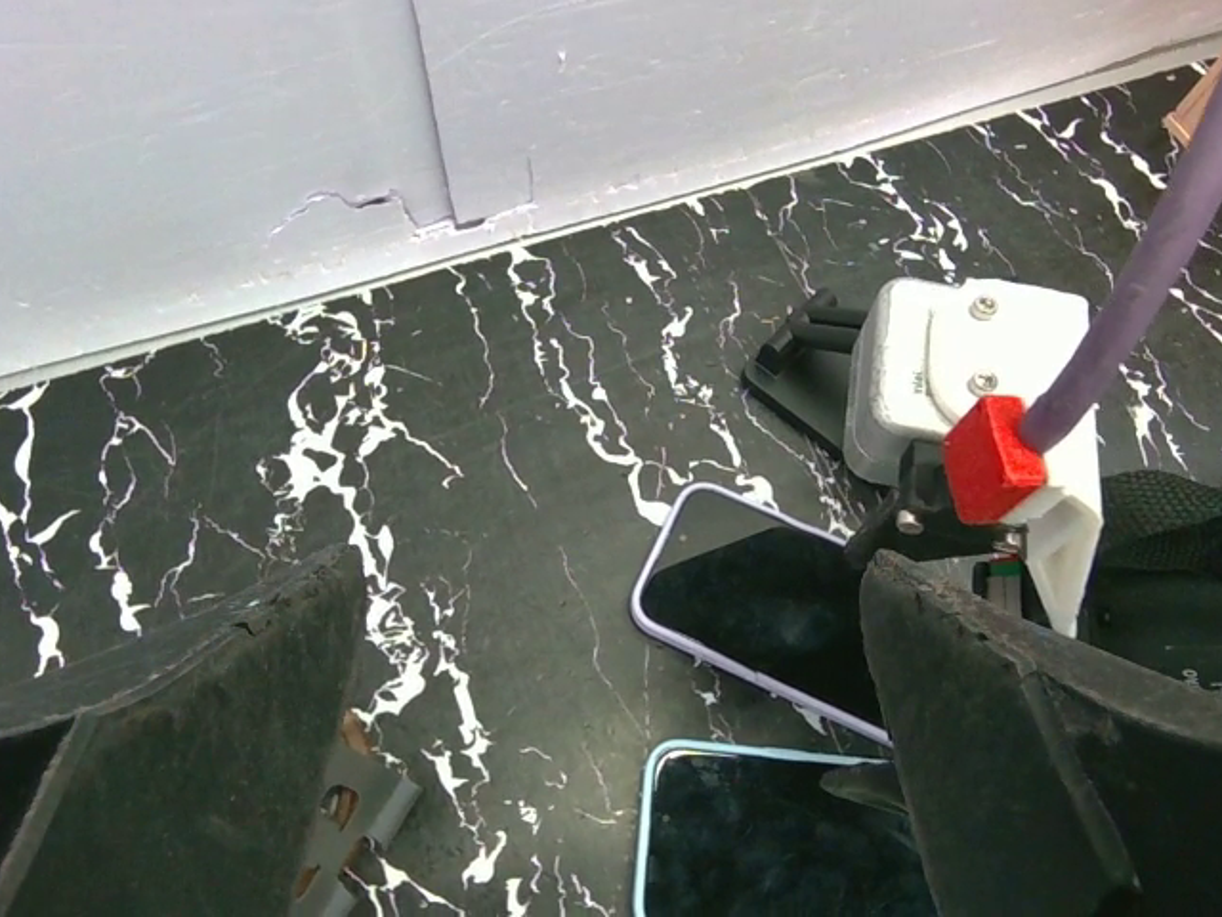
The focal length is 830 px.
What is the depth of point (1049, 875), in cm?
8.5
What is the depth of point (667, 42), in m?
0.405
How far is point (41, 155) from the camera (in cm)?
33.6
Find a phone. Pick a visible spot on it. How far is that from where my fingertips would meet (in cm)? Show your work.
Where the fingertips would meet: pixel (611, 565), depth ≈ 14.9 cm
Phone: pixel (743, 597), depth ≈ 36.4 cm
Ahead = object depth − fingertip depth = 36.4 − 14.9 = 21.5 cm
Right of the fingertips ≈ 5.5 cm
Down from the fingertips ≈ 4.0 cm
Total distance = √(ahead² + right² + down²) = √(21.5² + 5.5² + 4.0²) = 22.5 cm
